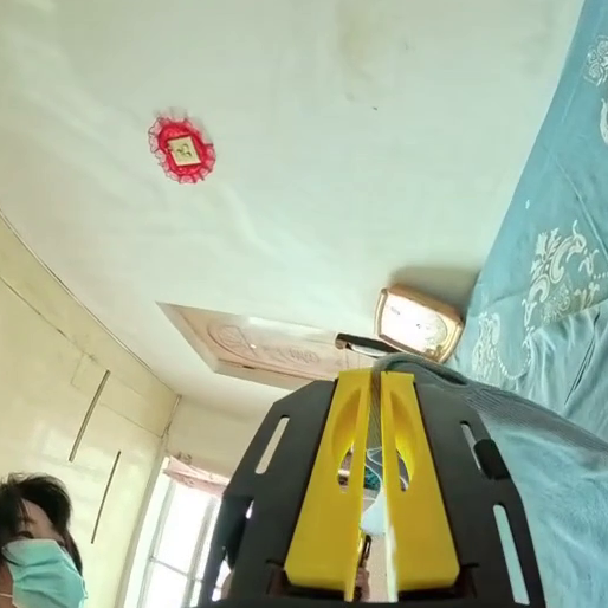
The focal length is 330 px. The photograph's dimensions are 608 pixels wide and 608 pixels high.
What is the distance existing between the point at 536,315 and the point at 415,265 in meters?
0.759

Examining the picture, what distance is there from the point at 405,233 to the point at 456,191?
27.6cm

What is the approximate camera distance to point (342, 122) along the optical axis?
3.221ft

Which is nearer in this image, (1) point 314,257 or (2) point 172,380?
(1) point 314,257

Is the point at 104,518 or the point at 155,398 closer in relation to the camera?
the point at 104,518

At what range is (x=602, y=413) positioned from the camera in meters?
0.281

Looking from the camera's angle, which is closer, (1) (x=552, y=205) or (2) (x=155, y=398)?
(1) (x=552, y=205)

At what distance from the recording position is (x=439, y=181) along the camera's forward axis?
100.9 centimetres

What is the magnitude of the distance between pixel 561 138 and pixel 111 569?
5.350 meters

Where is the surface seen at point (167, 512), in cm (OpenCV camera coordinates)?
(-203.8, 270.6, 381.5)

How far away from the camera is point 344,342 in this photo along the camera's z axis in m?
2.028

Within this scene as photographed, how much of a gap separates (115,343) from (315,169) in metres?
3.103

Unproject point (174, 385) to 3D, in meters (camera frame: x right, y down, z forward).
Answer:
(-1.702, 0.964, 4.081)

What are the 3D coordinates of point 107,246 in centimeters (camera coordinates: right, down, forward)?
(-126.0, -41.1, 197.6)

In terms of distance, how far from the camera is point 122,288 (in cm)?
238.3

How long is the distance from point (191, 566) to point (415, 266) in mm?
4534

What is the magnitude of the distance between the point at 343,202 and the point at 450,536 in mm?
1258

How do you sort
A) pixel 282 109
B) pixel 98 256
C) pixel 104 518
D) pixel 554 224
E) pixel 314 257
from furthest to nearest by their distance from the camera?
pixel 104 518
pixel 98 256
pixel 314 257
pixel 282 109
pixel 554 224

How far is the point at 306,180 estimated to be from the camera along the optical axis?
1204mm

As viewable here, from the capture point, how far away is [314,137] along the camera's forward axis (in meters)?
1.055

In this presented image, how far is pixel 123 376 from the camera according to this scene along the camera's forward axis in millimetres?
3471

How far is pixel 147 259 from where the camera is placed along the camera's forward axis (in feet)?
6.437

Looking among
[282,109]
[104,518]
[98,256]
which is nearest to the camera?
[282,109]
